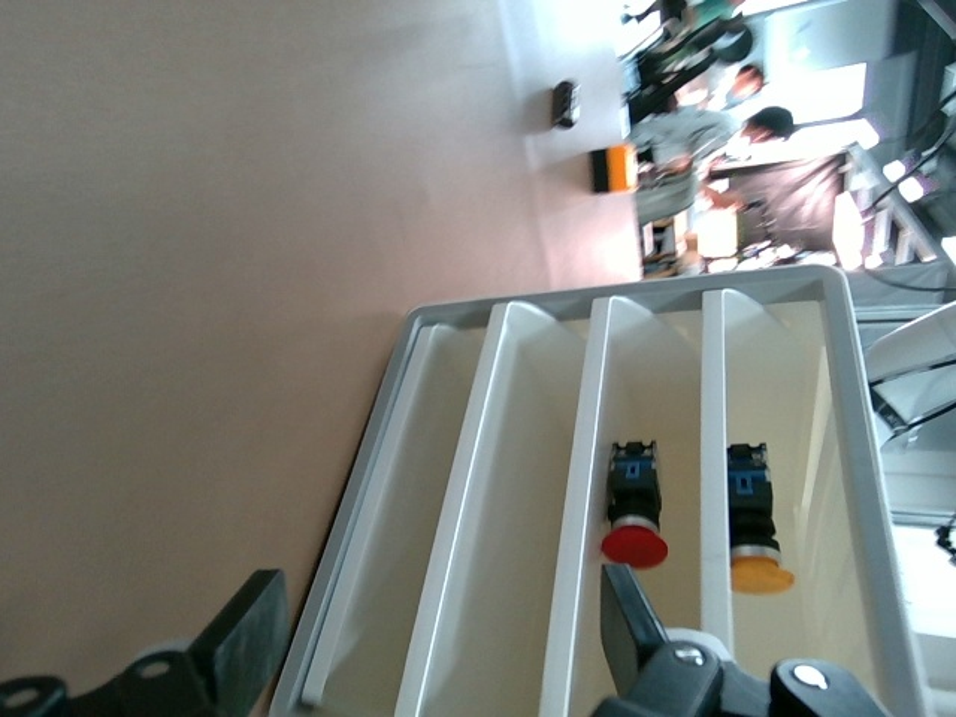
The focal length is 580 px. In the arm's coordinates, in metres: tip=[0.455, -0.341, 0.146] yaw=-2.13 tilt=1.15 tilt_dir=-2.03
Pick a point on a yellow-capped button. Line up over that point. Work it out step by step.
Yellow-capped button: at (755, 526)
Spot straight below the gripper: (108, 529)
Offset right in the picture ~ 0.184 m
Offset up in the picture ~ -0.024 m
Picture right, in the arm's axes = (cos(yaw), sin(yaw)) = (cos(-2.13), sin(-2.13)) = (-0.531, -0.848)
Picture up, in the arm's axes = (-sin(yaw), cos(yaw)) = (0.848, -0.531)
Move = offset right * picture right + offset up * picture up = 0.184 * (-0.531, -0.848) + (-0.024) * (0.848, -0.531) = (-0.118, -0.143) m
New position = tip + move = (0.455, -0.341) + (-0.118, -0.143) = (0.337, -0.484) m
Length of the move = sqrt((-0.118)**2 + (-0.143)**2) = 0.185 m
Lined up before moving (within 0.02 m)? 0.185 >= 0.02, so no
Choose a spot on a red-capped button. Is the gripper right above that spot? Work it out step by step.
Red-capped button: at (635, 513)
Spot straight below the gripper: (108, 529)
Offset right in the picture ~ 0.208 m
Offset up in the picture ~ -0.028 m, ignoring height (the point only appears above the landing spot because of the viewpoint)
Picture right, in the arm's axes = (cos(yaw), sin(yaw)) = (cos(-2.13), sin(-2.13)) = (-0.531, -0.848)
Picture up, in the arm's axes = (-sin(yaw), cos(yaw)) = (0.848, -0.531)
Move = offset right * picture right + offset up * picture up = 0.208 * (-0.531, -0.848) + (-0.028) * (0.848, -0.531) = (-0.134, -0.162) m
New position = tip + move = (0.455, -0.341) + (-0.134, -0.162) = (0.321, -0.503) m
Length of the move = sqrt((-0.134)**2 + (-0.162)**2) = 0.210 m
Lined up (within 0.02 m)? 0.210 >= 0.02, so no
